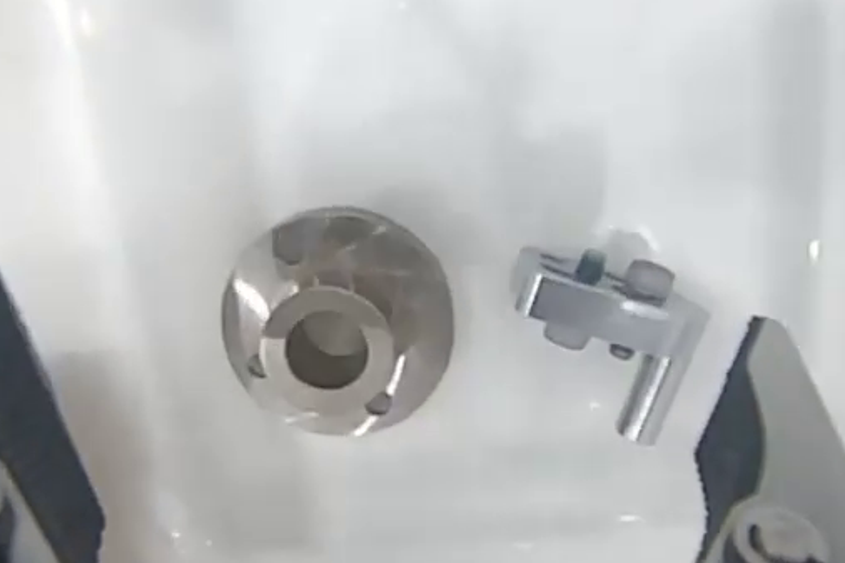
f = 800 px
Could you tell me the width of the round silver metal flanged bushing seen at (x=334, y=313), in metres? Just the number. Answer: 0.051
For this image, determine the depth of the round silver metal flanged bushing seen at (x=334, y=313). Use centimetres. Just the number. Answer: 17.1
